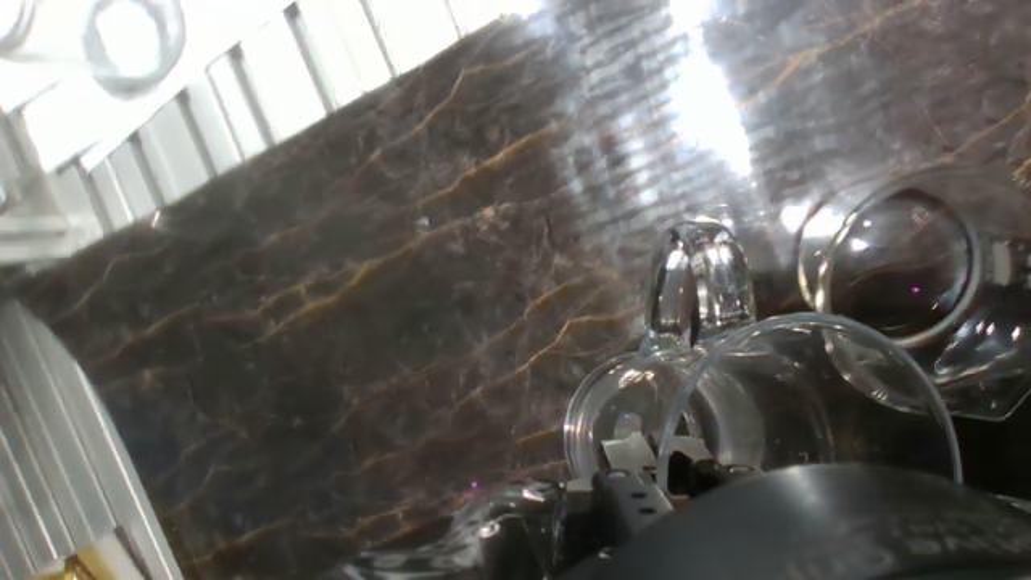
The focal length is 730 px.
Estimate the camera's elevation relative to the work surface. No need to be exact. approximately 39cm
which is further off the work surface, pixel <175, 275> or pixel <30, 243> pixel <30, 243>
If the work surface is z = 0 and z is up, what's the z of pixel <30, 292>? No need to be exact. approximately 2cm
